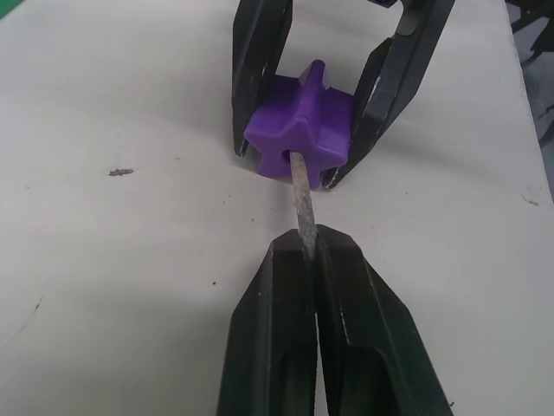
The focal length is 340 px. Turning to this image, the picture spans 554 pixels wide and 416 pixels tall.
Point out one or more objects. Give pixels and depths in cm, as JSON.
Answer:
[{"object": "purple block", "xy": [299, 133], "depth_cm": 10.2}]

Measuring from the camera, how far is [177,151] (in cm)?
12.2

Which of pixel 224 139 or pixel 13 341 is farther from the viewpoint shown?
pixel 224 139

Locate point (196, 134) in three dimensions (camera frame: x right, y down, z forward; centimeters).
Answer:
(-3.0, -2.7, 12.7)

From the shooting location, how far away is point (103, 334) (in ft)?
0.283

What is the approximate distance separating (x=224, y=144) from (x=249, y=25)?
1.67 inches

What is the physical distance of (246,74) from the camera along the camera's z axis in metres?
0.103

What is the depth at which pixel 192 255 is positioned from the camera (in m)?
0.104

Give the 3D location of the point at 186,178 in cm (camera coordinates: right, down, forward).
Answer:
(-3.1, -1.0, 11.7)

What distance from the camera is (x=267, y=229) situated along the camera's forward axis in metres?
0.113

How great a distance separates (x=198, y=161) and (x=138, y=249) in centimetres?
3.7

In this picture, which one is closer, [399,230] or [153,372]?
[153,372]

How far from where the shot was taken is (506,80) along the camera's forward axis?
17.8 cm

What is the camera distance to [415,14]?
0.098 m

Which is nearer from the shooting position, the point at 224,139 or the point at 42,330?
the point at 42,330

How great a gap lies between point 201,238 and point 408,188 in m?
0.079

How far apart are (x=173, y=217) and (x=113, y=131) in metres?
0.043

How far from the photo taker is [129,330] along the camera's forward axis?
0.086m
